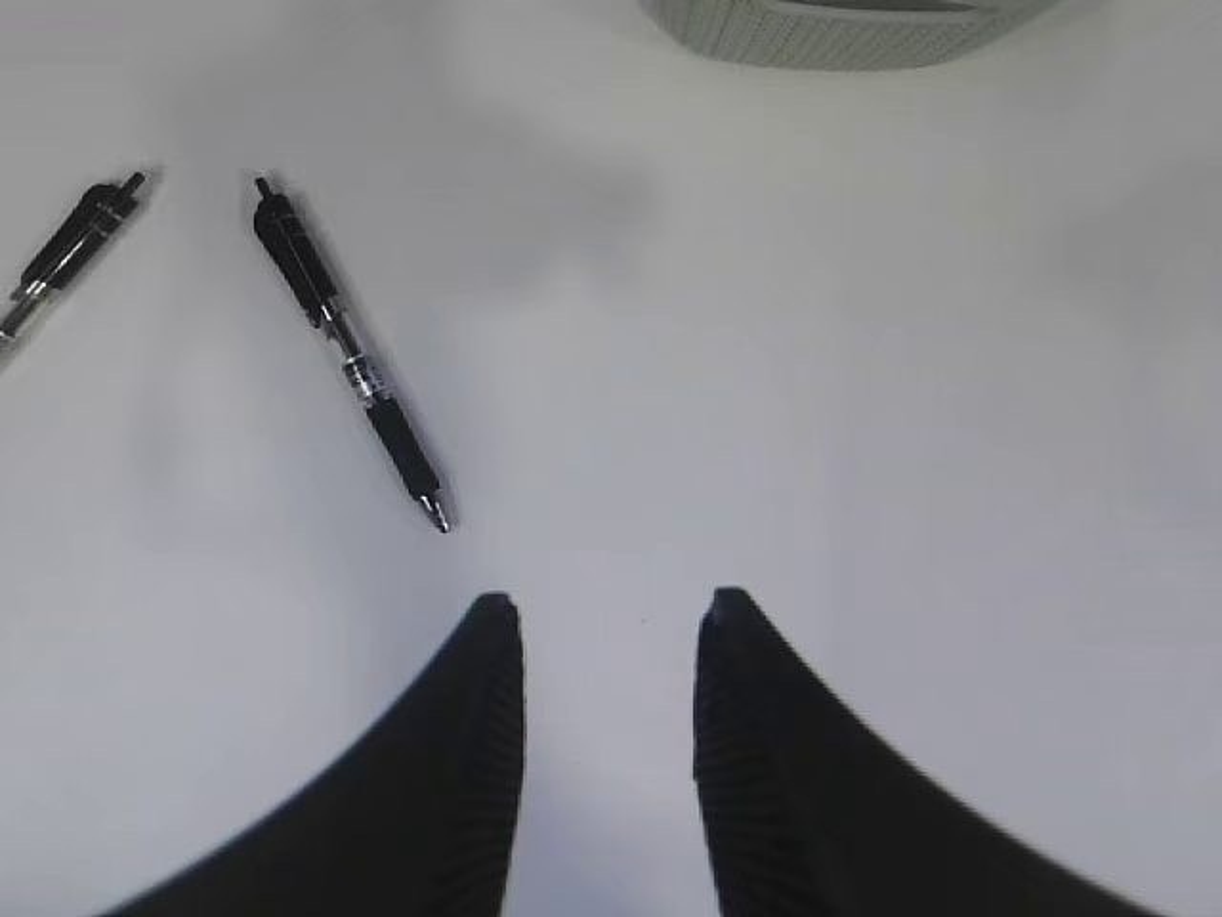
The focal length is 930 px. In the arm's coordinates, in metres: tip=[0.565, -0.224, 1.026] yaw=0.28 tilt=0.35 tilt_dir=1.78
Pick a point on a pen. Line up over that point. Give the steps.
Pen: at (277, 224)
Spot straight below the gripper: (577, 441)
Offset right in the picture ≈ -0.108 m
Offset up in the picture ≈ 0.080 m
Picture right, in the arm's axes = (cos(yaw), sin(yaw)) = (cos(0.28), sin(0.28)) = (0.961, 0.276)
Picture up, in the arm's axes = (-sin(yaw), cos(yaw)) = (-0.276, 0.961)
Move = offset right × picture right + offset up × picture up = -0.108 × (0.961, 0.276) + 0.080 × (-0.276, 0.961) = (-0.126, 0.047) m
New position = tip + move = (0.565, -0.224) + (-0.126, 0.047) = (0.439, -0.177) m
Distance to move = √((-0.126)² + 0.047²) = 0.134 m
Lined up before the move (within 0.02 m)? 0.134 ≥ 0.02, so no
